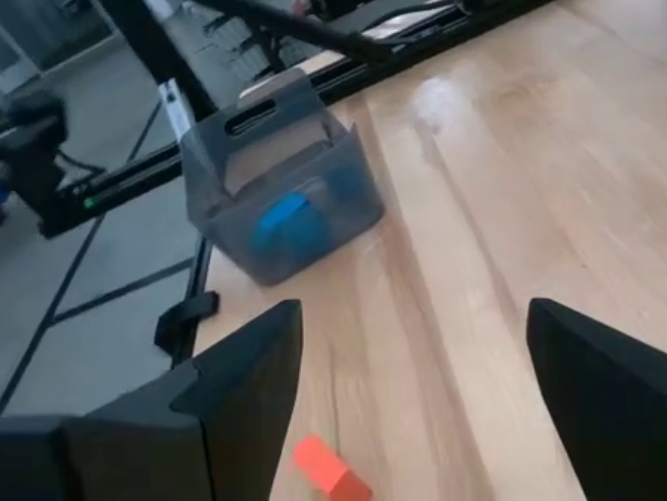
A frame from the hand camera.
Between the small red-orange block located at (320, 462) and the grey bin located at (283, 200), my fingertips are closest to the small red-orange block.
